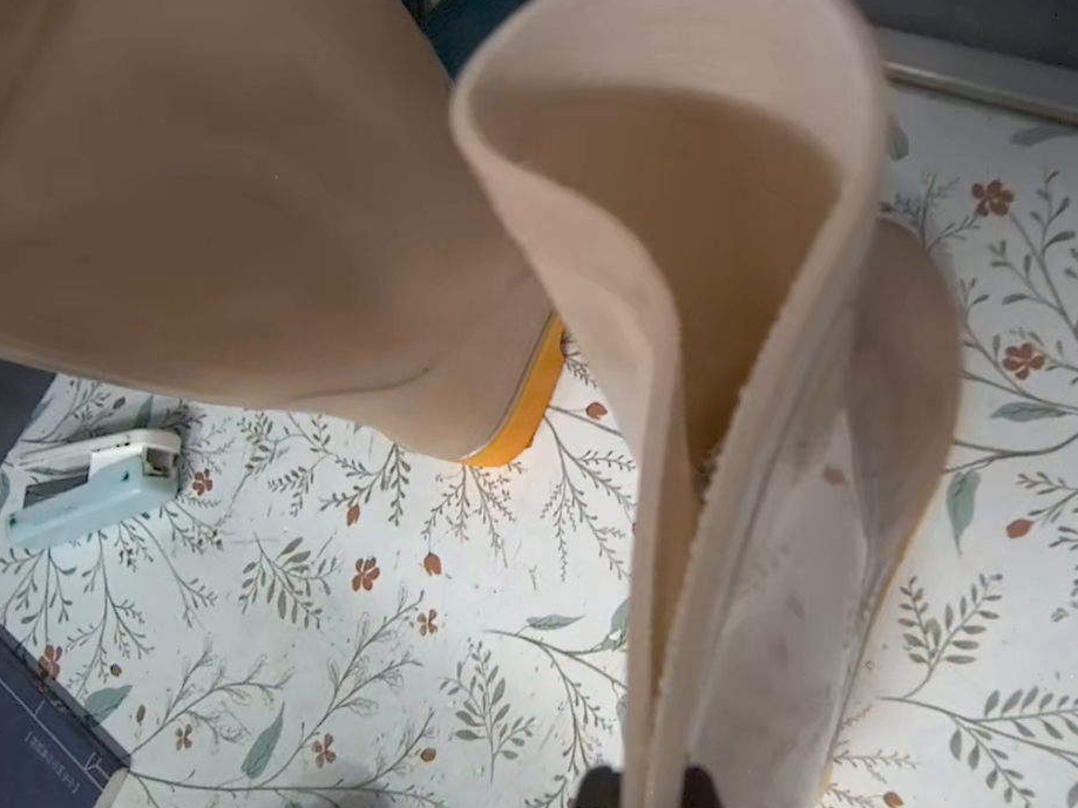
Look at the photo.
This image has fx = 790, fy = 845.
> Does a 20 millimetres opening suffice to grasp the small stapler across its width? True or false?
false
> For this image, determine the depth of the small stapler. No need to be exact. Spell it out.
four hundred forty-three millimetres
